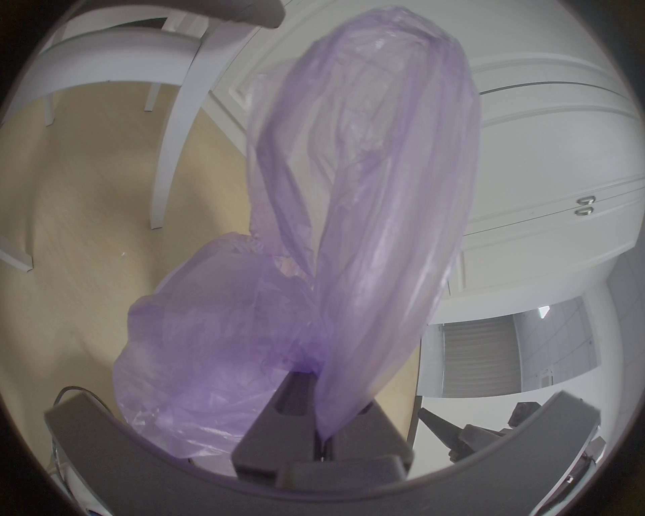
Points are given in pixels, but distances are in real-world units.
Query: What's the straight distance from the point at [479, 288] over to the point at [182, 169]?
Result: 1.181 meters.
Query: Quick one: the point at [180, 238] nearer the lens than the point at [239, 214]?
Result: Yes.
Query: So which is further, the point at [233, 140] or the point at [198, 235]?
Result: The point at [233, 140].
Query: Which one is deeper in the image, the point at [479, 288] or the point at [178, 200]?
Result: The point at [479, 288].
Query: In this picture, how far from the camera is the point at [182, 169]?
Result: 0.352 meters.
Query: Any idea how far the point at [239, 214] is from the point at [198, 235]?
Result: 0.139 meters.
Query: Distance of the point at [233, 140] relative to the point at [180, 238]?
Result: 0.371 meters.
